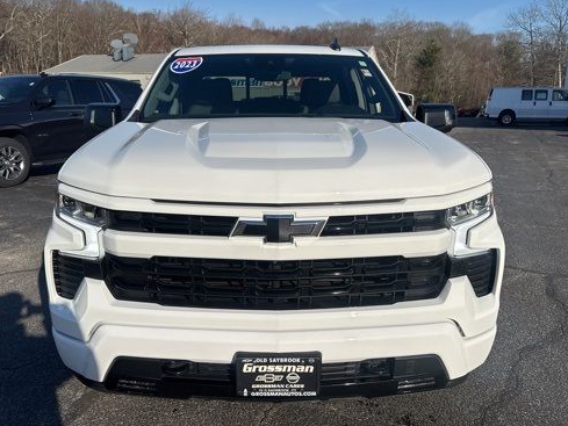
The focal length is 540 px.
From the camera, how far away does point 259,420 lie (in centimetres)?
268

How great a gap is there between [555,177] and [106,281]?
36.8 ft

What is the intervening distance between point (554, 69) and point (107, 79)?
214ft

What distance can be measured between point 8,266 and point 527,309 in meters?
4.52

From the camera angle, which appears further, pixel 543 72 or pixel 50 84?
pixel 543 72

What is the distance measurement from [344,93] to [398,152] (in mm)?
1543

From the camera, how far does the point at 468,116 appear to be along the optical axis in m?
48.8

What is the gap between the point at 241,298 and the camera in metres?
2.18

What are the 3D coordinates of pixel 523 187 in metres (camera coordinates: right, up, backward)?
(4.38, 0.47, -10.00)

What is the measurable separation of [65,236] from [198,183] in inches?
26.3

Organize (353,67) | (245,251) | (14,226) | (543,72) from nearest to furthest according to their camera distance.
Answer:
1. (245,251)
2. (353,67)
3. (14,226)
4. (543,72)

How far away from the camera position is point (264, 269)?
2.12 meters

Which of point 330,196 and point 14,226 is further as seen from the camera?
point 14,226

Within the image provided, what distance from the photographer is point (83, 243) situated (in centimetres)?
222

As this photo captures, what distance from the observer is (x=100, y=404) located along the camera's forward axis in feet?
9.14

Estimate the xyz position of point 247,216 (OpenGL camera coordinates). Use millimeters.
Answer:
(-140, -14, -2073)

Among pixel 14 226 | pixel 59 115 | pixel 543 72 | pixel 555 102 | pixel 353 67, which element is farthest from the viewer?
pixel 543 72

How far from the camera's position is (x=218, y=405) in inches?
110

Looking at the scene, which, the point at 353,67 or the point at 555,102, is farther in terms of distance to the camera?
the point at 555,102

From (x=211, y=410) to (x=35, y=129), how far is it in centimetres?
788

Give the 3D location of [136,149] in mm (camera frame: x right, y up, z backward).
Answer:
(-680, 294, -2456)

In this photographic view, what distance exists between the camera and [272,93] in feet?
12.3

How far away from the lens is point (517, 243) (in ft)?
19.8
